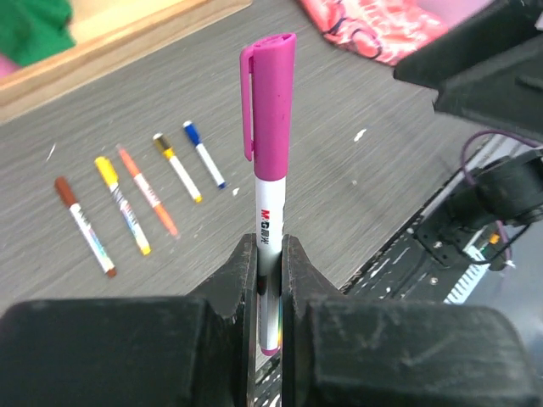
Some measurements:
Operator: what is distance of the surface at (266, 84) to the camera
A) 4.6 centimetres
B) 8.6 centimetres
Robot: B
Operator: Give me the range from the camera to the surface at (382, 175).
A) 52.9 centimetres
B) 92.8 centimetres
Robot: A
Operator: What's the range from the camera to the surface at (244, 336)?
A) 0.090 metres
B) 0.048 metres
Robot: A
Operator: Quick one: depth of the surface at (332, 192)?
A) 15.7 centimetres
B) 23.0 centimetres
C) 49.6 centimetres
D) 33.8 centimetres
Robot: C
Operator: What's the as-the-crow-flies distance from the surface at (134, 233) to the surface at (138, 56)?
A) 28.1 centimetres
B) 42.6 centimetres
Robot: A
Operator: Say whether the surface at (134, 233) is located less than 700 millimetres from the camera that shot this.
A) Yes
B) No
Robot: A
